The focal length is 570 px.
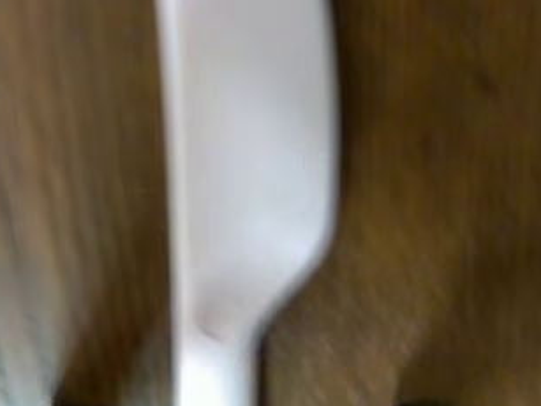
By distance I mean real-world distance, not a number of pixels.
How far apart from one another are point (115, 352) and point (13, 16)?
0.169 ft

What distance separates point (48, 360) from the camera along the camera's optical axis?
0.292 ft

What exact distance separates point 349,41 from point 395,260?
0.033 m

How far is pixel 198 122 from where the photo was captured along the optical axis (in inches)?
3.15

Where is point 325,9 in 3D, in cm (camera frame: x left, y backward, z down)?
(-0.7, -7.7, -2.5)

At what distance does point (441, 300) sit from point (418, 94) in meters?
0.033

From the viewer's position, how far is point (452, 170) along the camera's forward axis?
0.086 meters

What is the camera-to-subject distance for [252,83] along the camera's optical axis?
7.9 centimetres

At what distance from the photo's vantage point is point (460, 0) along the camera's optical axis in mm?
79

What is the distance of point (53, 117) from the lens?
3.08 inches

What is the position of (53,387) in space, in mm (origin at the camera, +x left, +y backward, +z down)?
(36, -91, 30)

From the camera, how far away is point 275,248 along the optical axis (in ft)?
0.283

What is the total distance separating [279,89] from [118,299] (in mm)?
40

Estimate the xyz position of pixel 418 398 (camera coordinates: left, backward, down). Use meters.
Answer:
(-0.025, -0.097, 0.033)

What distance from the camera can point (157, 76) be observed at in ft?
0.256

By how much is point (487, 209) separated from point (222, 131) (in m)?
0.041

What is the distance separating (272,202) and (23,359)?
0.156ft

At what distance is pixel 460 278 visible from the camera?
91 mm
